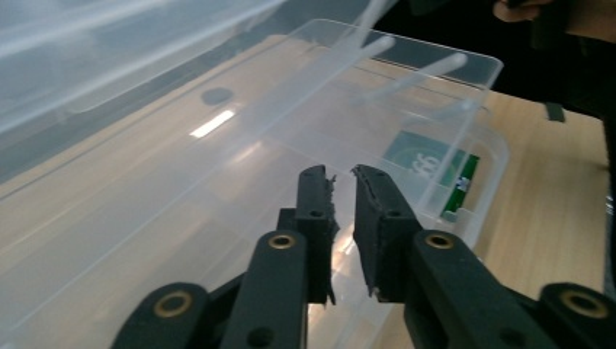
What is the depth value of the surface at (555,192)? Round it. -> Maybe 14 in.
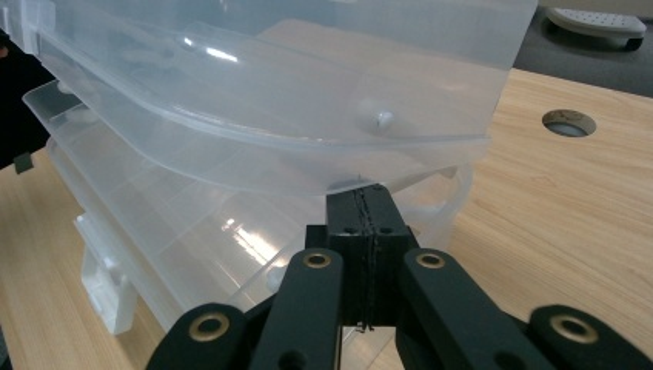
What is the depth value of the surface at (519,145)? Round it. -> Maybe 14 in.
